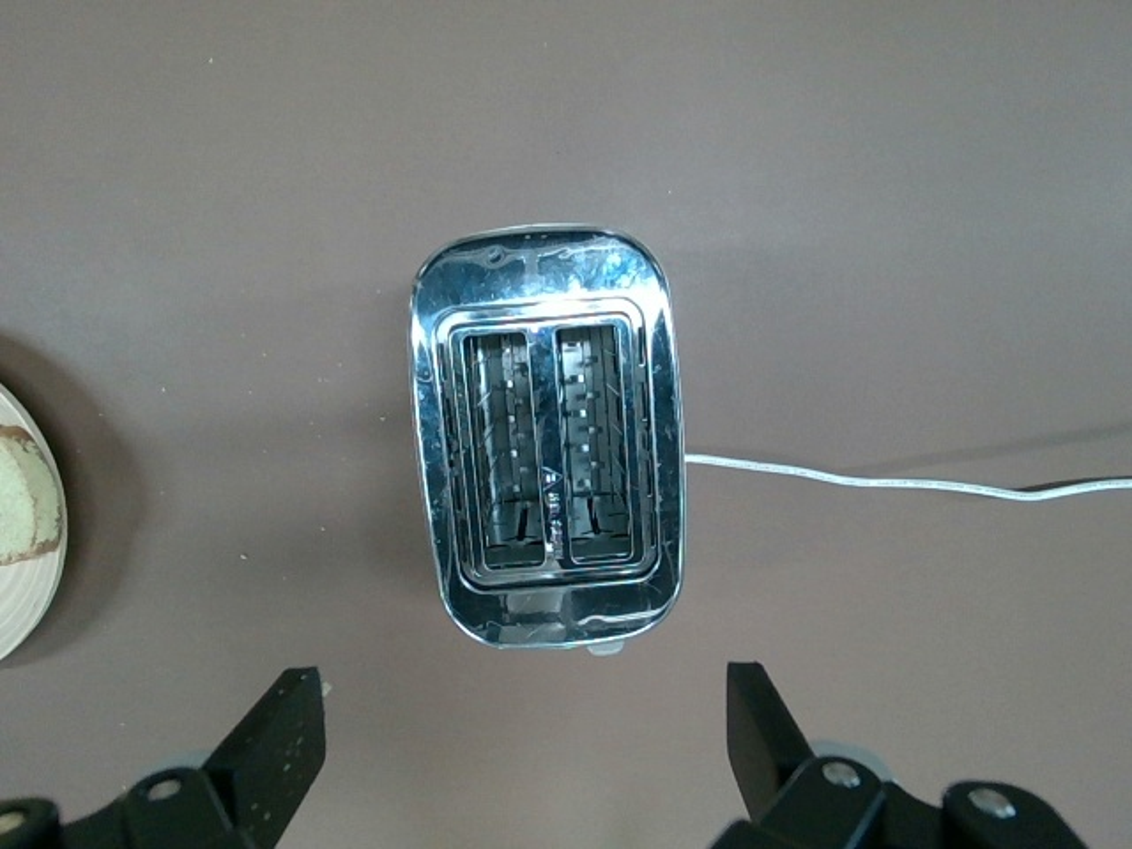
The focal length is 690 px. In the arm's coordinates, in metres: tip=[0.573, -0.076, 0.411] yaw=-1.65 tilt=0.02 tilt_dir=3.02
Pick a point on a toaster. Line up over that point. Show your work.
Toaster: at (545, 444)
Where the gripper would land: (547, 473)
Offset right in the image ~ 0.000 m
Offset up in the image ~ 0.017 m
Image right, in the arm's axes = (cos(yaw), sin(yaw)) = (cos(-1.65), sin(-1.65)) = (-0.079, -0.997)
Image up, in the arm's axes = (-sin(yaw), cos(yaw)) = (0.997, -0.079)
Move = offset right * image right + offset up * image up = 0.000 * (-0.079, -0.997) + 0.017 * (0.997, -0.079) = (0.017, -0.001) m
Goal = tip + move = (0.573, -0.076) + (0.017, -0.001) = (0.590, -0.077) m
Length of the move = sqrt(0.017**2 + (-0.001)**2) = 0.017 m
Lined up already (within 0.02 m)? 0.017 < 0.02, so yes
